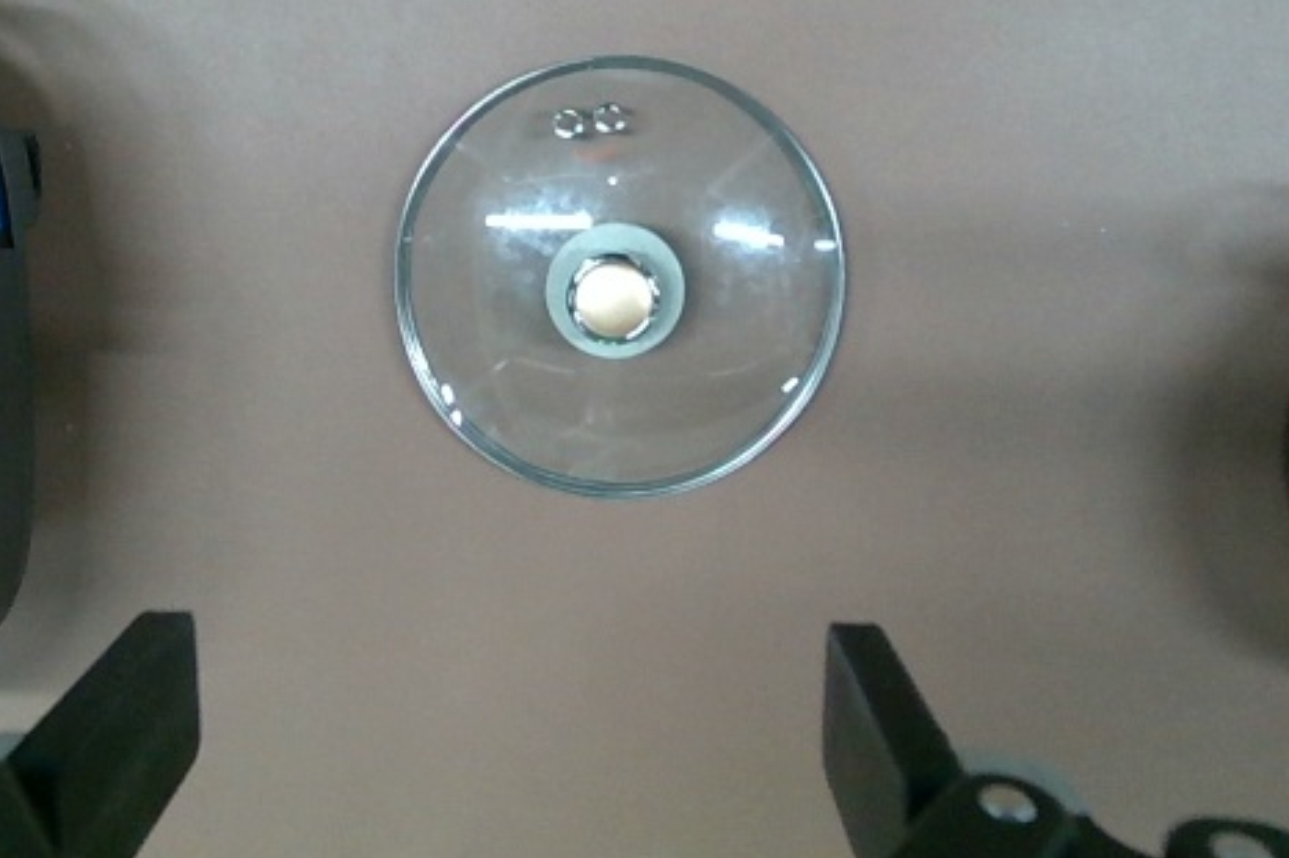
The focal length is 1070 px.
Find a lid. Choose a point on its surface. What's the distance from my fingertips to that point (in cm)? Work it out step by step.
Where the fingertips would meet: at (512, 681), depth ≈ 16.4 cm
Lid: at (622, 277), depth ≈ 51.9 cm
Forward = object depth − fingertip depth = 51.9 − 16.4 = 35.5 cm
Right of the fingertips ≈ 3.1 cm
Down from the fingertips ≈ -6.2 cm
Total distance = √(forward² + right² + down²) = √(35.5² + 3.1² + (-6.2)²) = 36.2 cm
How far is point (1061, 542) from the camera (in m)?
0.589
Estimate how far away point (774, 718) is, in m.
0.610
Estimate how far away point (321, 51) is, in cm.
56.6
